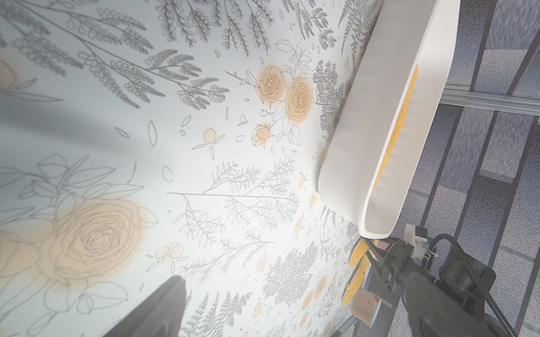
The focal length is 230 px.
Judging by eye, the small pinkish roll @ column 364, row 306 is 24 inches from the camera.
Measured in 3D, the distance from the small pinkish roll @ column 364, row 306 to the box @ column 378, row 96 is 23 inches.
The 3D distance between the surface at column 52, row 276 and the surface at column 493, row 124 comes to 38 inches.
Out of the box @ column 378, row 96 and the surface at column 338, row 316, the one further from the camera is the surface at column 338, row 316.
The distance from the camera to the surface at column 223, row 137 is 6 inches.
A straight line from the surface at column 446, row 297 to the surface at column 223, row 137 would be 6 inches long.
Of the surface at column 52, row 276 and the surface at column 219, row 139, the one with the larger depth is the surface at column 219, row 139.
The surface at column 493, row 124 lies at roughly 25 inches from the camera.
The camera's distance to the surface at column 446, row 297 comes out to 3 inches.
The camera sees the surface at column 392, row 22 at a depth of 10 inches.
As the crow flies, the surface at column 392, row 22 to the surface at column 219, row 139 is 10 inches.
